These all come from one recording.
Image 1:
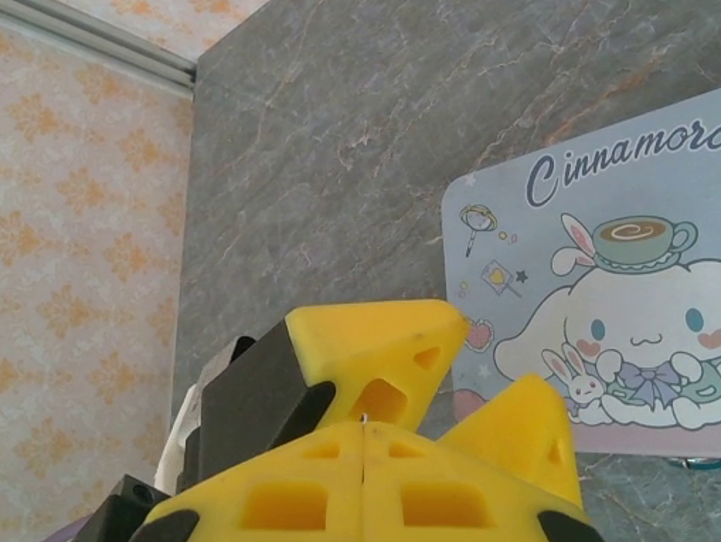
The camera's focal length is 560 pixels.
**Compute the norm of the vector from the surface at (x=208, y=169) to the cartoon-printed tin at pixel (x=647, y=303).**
About 51.9 centimetres apart.

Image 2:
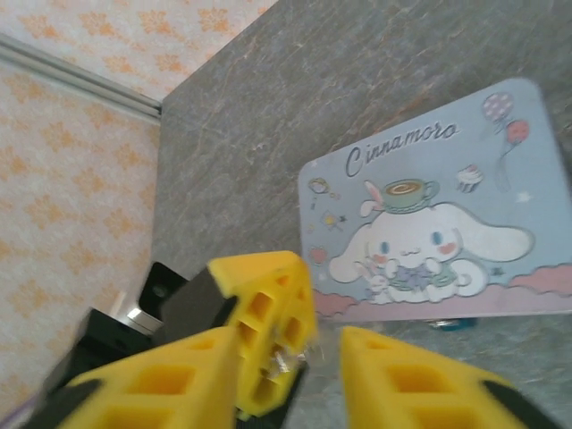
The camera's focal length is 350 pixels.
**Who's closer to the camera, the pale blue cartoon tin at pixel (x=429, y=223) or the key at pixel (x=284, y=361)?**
It's the key.

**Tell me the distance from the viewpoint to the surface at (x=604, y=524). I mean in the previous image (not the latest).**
That's 27.9 centimetres.

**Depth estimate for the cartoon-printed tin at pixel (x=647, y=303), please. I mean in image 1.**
About 20.7 centimetres.

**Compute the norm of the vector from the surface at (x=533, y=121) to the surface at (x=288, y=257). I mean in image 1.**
Around 24.6 centimetres, point to point.

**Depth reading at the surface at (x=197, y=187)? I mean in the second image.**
Maybe 55.6 centimetres.

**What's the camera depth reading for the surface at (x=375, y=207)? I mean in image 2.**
Its depth is about 24.2 centimetres.

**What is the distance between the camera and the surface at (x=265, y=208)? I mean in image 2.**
That's 43.4 centimetres.

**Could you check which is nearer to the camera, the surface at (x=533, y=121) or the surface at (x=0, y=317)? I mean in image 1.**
It looks like the surface at (x=533, y=121) is nearer.

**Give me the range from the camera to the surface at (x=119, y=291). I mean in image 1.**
66.1 centimetres, roughly.

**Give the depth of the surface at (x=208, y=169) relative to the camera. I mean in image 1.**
Looks like 62.6 centimetres.

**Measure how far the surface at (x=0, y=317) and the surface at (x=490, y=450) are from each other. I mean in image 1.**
Roughly 59.2 centimetres in a straight line.

